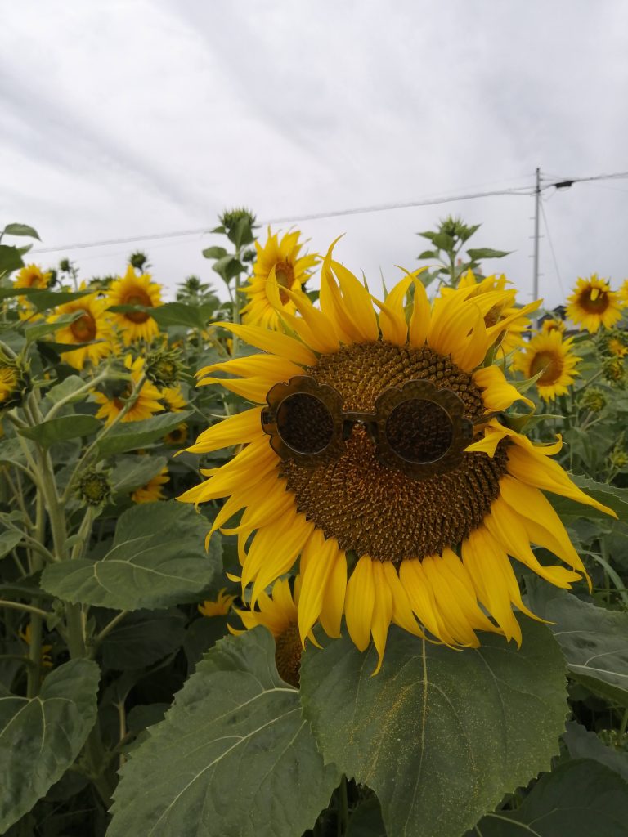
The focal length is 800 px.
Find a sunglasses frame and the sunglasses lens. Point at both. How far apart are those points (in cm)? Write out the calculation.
Sunglasses frame: at (370, 423), depth ≈ 52.8 cm
Sunglasses lens: at (419, 431), depth ≈ 51.5 cm
Offset across the image ≈ 3.1 cm
Depth offset = 52.8 - 51.5 = 1.3 cm
Distance = √(offset across the image² + depth offset²) = √(3.1² + 1.3²) = 3.4 cm
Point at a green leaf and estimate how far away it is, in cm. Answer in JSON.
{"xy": [143, 561], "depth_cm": 81.6}
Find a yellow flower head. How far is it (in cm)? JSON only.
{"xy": [387, 467], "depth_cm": 54.4}
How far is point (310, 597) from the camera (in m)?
0.56
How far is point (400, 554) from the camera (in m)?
0.56
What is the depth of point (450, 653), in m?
0.54
